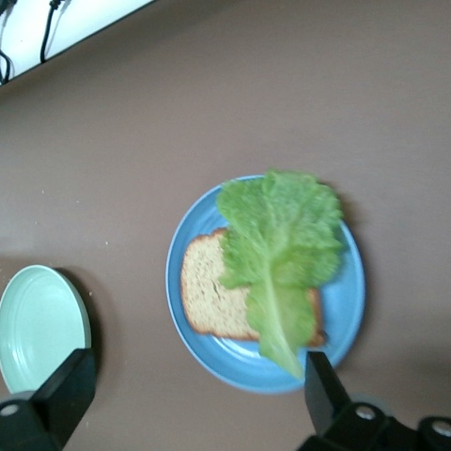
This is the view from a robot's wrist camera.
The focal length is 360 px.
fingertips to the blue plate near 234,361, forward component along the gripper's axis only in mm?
Something like 170 mm.
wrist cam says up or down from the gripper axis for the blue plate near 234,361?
In the picture, down.
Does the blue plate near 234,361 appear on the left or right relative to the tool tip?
That's right.
